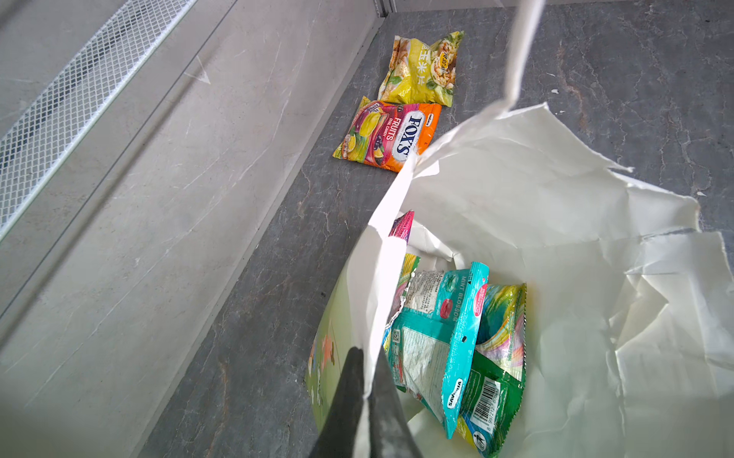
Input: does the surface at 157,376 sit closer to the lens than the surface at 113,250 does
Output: No.
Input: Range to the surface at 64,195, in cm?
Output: 28.5 cm, roughly.
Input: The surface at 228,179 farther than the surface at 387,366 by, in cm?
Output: 35.5 cm.
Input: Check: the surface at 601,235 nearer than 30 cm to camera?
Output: Yes.
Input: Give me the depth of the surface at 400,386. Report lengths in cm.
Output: About 25.0 cm.
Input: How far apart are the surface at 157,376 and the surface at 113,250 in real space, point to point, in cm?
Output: My estimate is 22.2 cm.
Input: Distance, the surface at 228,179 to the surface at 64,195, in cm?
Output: It comes to 18.6 cm.
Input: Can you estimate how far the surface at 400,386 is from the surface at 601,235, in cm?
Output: That's roughly 20.7 cm.
